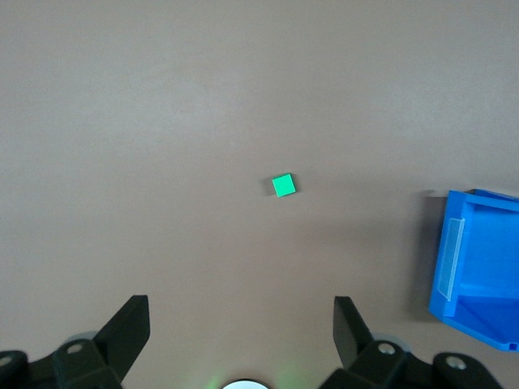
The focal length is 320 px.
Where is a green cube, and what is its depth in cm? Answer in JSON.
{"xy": [284, 182], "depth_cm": 60.0}
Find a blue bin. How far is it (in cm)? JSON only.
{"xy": [474, 296], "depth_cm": 63.1}
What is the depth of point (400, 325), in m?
0.653
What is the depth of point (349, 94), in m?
0.580
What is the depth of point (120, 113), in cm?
61.2
